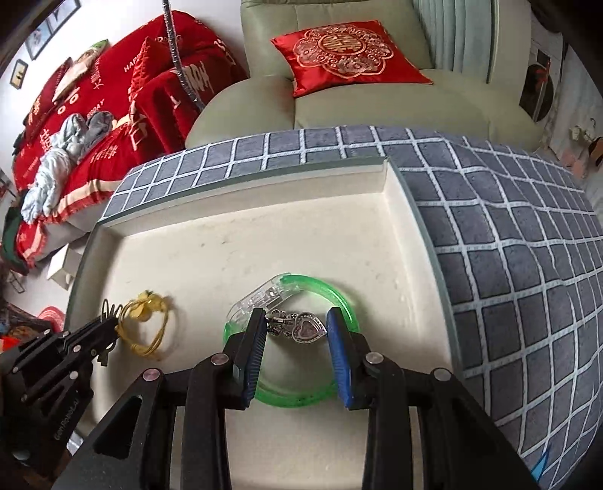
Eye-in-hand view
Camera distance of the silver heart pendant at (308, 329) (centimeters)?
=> Around 12.4cm.
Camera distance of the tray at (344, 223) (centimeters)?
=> Around 16.0cm.
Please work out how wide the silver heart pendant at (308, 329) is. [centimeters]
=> Something like 1.8cm.
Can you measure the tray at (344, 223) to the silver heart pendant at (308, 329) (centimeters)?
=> About 7.7cm.
